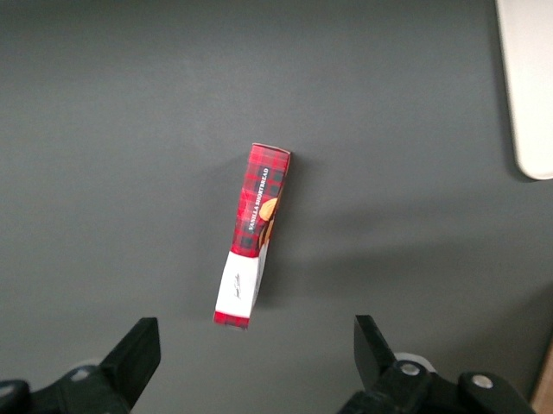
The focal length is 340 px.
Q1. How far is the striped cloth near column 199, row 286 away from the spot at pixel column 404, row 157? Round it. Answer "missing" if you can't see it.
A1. missing

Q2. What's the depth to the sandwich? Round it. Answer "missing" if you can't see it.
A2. missing

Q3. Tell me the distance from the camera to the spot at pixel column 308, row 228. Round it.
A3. 18in

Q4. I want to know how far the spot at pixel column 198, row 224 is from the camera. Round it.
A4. 18in

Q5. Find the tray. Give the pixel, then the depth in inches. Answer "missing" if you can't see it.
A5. column 529, row 86, 17in

